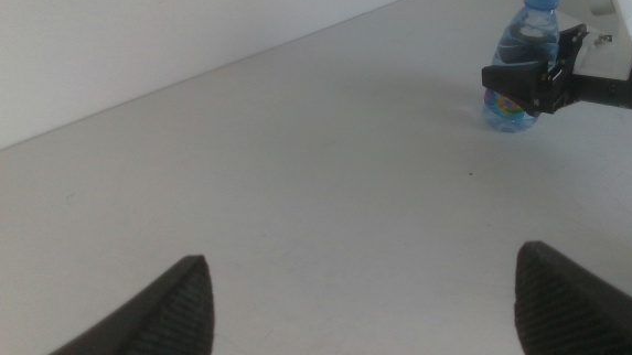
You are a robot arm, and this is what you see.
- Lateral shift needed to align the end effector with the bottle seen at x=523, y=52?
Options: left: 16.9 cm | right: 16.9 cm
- right: 16.9 cm
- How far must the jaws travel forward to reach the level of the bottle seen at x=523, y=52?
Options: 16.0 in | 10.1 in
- 16.0 in
